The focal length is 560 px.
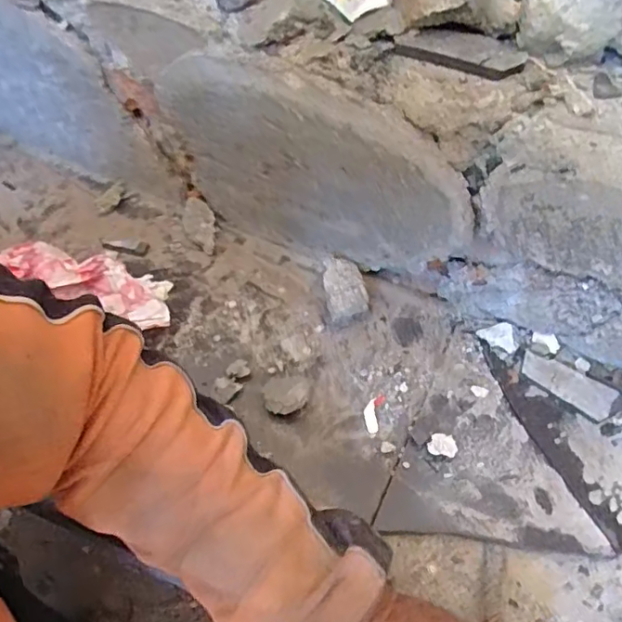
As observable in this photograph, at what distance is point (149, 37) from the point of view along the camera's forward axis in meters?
0.44

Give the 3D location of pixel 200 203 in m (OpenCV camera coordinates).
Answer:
(-0.100, -0.097, 0.544)

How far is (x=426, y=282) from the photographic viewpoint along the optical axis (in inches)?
19.69

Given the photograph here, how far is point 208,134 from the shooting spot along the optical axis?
1.527 ft

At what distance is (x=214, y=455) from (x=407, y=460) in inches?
6.11

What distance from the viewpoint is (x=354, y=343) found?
1.515 ft

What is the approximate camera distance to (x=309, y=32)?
1.307ft

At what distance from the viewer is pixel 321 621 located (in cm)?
27.5

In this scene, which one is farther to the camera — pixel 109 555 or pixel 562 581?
pixel 109 555

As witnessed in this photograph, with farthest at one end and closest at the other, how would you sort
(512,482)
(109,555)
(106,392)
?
(109,555)
(512,482)
(106,392)

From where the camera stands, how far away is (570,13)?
364mm

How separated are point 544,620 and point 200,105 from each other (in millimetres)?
440

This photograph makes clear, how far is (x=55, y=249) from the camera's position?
1.720 feet

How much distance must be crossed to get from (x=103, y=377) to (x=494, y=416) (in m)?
0.28

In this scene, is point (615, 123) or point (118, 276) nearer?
point (615, 123)

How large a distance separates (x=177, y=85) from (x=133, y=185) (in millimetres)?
154

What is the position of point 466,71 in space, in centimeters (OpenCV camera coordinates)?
(10.1, -15.2, 37.1)

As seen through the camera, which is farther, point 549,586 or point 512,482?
point 512,482

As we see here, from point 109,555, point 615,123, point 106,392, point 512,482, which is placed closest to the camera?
point 106,392

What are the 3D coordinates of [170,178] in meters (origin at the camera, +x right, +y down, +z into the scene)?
(-0.127, -0.119, 0.542)

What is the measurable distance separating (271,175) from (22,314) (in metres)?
0.26

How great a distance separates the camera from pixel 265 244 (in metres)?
0.53

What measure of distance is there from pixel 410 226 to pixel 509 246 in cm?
7.5
